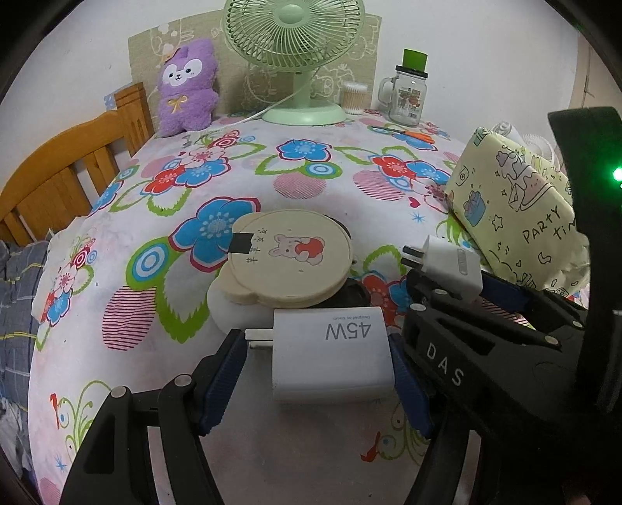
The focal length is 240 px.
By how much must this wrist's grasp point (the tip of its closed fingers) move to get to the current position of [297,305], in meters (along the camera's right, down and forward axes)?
(-0.008, -0.018, -0.012)

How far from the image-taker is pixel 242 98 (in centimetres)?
43.5

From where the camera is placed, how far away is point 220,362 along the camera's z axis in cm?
8.2

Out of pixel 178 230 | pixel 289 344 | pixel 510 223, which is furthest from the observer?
pixel 178 230

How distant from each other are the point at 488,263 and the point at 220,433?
0.25 metres

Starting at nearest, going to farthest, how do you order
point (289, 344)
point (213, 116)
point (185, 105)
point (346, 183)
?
point (289, 344) → point (346, 183) → point (185, 105) → point (213, 116)

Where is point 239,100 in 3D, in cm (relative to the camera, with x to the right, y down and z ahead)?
(-17.4, -40.2, 43.7)

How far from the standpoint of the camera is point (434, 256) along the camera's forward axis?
14.8 centimetres

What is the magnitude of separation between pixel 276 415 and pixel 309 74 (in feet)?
1.65

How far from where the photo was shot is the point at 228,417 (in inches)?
4.08

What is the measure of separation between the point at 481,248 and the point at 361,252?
120mm

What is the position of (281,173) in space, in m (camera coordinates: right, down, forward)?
(-0.036, -0.111, 0.252)

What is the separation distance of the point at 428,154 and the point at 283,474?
0.43m

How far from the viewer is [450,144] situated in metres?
0.39

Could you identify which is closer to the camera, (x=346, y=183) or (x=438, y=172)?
(x=346, y=183)

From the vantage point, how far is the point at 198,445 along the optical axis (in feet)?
0.15

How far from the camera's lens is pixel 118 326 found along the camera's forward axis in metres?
0.13

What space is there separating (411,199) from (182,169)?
0.29m

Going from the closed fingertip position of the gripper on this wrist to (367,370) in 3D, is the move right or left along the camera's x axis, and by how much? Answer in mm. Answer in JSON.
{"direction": "right", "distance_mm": 24}

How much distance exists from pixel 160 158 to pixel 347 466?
0.44 meters

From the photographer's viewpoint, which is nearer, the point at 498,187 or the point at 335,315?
the point at 335,315

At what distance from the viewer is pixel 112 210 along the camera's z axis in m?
0.21

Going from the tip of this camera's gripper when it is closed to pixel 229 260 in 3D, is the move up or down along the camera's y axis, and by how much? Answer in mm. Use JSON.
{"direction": "up", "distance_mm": 41}

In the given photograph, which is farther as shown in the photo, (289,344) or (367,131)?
(367,131)

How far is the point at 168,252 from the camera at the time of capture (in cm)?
17.3

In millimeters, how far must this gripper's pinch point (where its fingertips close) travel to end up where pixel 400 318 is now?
58

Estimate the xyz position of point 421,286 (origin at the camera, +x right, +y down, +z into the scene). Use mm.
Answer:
(65, 9, 133)
